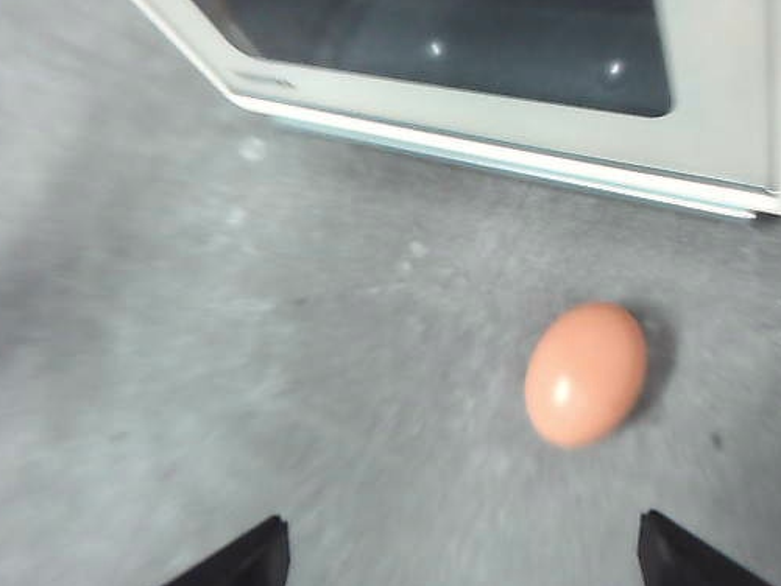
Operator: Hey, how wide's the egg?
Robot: About 45 mm.
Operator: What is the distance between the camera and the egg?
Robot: About 264 mm.
